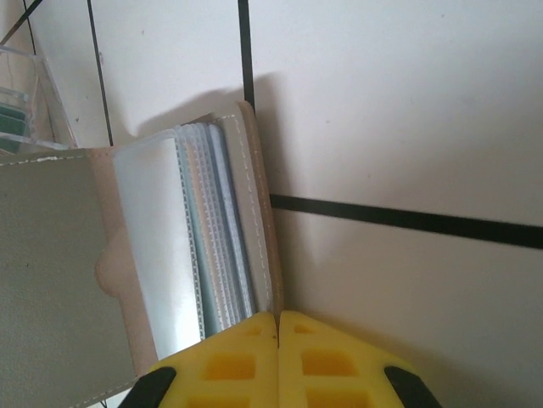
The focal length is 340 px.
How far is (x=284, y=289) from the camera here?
98mm

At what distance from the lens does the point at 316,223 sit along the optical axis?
0.280ft

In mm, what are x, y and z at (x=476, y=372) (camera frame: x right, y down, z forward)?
(40, 32, 65)

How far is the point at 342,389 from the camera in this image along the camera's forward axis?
0.188 feet

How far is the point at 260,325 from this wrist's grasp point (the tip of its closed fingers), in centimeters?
1.3

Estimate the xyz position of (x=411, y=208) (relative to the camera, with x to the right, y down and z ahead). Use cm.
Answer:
(2.8, 0.0, 6.8)

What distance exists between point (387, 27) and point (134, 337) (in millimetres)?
148

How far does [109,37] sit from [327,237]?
0.425ft

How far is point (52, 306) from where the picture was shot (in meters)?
0.124

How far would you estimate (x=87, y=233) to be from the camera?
0.132 meters

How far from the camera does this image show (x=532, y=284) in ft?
0.184

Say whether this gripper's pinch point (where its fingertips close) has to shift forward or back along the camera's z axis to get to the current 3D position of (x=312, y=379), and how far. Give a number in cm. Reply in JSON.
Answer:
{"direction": "back", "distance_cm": 3.4}

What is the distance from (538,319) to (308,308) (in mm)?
51

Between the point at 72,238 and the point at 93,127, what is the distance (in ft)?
0.235

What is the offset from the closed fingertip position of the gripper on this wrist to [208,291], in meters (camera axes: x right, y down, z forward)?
(-0.022, -0.008, 0.012)

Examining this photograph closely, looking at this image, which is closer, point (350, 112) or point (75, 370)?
point (350, 112)

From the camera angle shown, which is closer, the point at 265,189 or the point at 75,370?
the point at 265,189

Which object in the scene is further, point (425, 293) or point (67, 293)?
point (67, 293)

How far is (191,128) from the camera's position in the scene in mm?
90

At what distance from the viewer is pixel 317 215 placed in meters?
0.084

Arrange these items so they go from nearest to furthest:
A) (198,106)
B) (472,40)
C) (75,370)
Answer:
1. (472,40)
2. (198,106)
3. (75,370)

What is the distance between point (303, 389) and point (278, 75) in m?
0.070

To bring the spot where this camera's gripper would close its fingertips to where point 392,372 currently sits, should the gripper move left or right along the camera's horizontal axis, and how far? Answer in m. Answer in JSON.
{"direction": "right", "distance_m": 0.020}

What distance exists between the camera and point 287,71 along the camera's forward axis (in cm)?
8.2

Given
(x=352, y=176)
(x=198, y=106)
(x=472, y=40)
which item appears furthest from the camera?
(x=198, y=106)

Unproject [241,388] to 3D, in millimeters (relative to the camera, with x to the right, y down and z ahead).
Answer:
(-5, 31, 58)

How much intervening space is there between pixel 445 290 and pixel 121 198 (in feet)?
0.403
